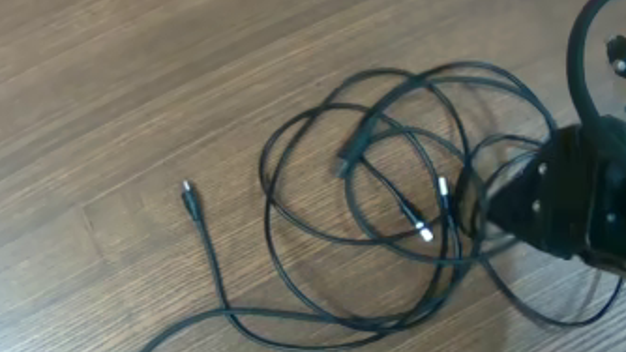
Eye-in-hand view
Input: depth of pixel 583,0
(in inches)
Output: 19.5 inches.
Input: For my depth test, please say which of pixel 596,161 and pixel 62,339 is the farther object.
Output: Pixel 62,339.
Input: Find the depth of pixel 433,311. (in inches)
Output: 16.0 inches.
